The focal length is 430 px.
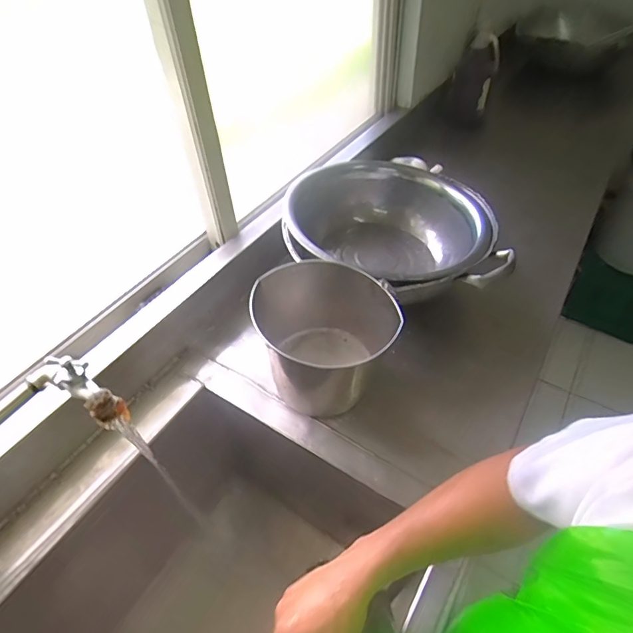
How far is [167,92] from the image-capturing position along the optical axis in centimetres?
80.1

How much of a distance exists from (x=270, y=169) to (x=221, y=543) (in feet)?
4.190

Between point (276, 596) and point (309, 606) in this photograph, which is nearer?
point (309, 606)

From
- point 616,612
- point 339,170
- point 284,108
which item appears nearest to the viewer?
point 616,612

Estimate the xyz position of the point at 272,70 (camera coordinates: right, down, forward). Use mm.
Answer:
(-138, -780, 1367)

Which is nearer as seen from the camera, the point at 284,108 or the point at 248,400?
the point at 248,400

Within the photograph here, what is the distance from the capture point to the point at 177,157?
890mm

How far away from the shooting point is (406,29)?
1083mm

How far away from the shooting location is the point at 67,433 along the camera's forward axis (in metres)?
0.699

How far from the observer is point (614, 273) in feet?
5.859

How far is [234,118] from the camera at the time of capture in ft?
5.019

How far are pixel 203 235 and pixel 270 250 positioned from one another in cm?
15.6

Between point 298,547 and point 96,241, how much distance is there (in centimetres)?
80.6

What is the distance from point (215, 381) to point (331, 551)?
0.470m

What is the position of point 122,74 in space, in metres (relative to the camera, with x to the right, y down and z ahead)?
(-0.362, -0.450, 0.804)

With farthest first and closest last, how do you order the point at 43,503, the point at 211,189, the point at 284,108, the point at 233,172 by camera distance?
the point at 233,172 → the point at 284,108 → the point at 211,189 → the point at 43,503

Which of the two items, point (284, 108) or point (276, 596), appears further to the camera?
point (284, 108)

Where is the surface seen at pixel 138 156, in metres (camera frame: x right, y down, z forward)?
(-0.368, -0.330, 0.892)

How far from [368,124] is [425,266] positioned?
1.934 ft

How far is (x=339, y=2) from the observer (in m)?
1.124

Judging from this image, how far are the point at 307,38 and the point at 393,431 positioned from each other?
3.747 ft

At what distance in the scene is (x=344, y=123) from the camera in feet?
4.488

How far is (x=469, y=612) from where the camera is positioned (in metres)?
0.340
